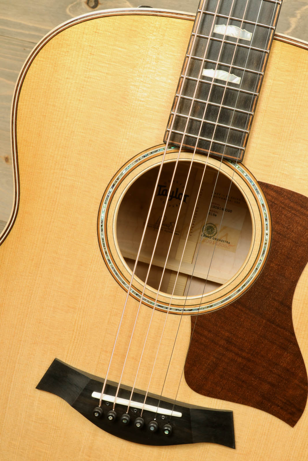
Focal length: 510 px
[INFO] real length of the ebony bridge: 13.4 cm.
[INFO] the mother of pearl fret inlay near <221, 75> observed depth: 33.9 cm.
[INFO] max dimension of the fret wire near <210, 122>: 5.3 cm.
[INFO] the paper label inside sound hole near <223, 225> est. width: 4.0 cm.
[INFO] the sound hole near <194, 220> width (real): 11.5 cm.
[INFO] depth order the sound hole near <194, 220> vs the ebony bridge - farther: The sound hole.
[INFO] the fret wire near <210, 122> vs the paper label inside sound hole near <223, 225> farther: The paper label inside sound hole.
